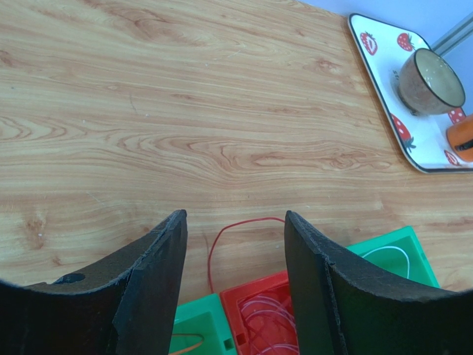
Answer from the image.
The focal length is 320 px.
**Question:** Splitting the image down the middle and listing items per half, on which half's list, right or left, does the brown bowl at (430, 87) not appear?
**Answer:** left

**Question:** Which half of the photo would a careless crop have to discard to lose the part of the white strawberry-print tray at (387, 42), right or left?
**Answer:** right

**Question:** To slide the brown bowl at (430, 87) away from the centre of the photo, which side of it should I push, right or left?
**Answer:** left

